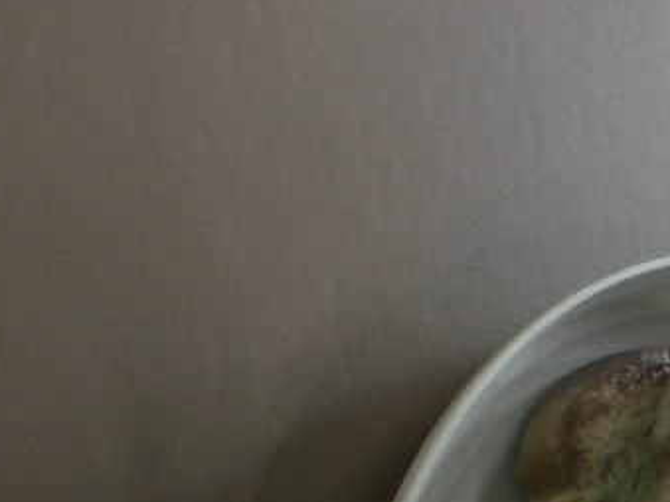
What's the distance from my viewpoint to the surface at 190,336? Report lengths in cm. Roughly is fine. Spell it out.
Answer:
eighteen centimetres
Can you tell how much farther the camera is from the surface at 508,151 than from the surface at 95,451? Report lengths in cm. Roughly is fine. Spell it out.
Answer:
five centimetres
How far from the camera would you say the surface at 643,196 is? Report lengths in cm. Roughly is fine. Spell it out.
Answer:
twenty-three centimetres
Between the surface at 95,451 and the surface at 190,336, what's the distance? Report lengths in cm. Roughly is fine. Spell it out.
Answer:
three centimetres
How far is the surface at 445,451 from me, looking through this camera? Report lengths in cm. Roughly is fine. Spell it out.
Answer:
eighteen centimetres
